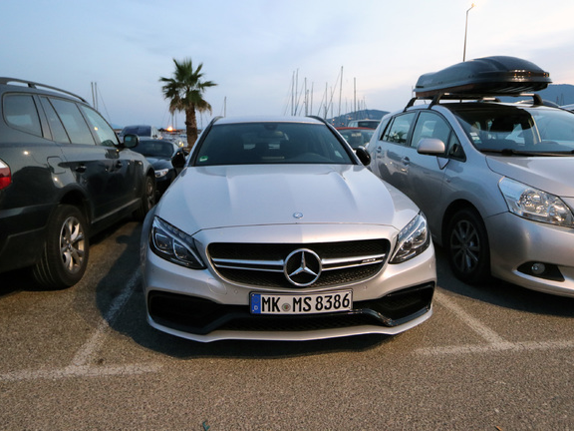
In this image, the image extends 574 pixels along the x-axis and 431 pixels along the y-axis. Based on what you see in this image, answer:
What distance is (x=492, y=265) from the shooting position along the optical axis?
3.43m

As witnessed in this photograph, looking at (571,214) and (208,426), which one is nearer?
(208,426)

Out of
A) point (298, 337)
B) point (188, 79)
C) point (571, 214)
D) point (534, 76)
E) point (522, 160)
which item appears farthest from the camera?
point (188, 79)

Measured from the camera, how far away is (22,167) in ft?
9.56

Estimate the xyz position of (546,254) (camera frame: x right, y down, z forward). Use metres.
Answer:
(1.78, 0.27, 3.04)

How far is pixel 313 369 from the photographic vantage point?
7.91 ft

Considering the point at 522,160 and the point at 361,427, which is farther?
the point at 522,160

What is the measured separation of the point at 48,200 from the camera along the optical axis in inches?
125

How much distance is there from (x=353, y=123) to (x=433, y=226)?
50.1ft

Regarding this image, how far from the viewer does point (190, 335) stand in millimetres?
2347

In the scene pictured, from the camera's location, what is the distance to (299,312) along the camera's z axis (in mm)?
2271

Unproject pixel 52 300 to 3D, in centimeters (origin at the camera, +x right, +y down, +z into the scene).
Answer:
(-181, 66, 332)

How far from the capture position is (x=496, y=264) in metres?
3.38

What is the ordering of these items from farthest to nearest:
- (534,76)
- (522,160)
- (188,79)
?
(188,79), (534,76), (522,160)

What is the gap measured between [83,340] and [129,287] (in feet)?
3.13

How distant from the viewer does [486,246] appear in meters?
3.45

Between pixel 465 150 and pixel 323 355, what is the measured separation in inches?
96.5

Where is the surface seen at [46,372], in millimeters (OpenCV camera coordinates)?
(-1313, 856, 2354)

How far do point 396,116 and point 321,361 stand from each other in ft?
13.4

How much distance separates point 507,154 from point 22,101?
3.99m

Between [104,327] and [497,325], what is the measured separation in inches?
105

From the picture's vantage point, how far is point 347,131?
12.7m

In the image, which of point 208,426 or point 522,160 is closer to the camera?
point 208,426
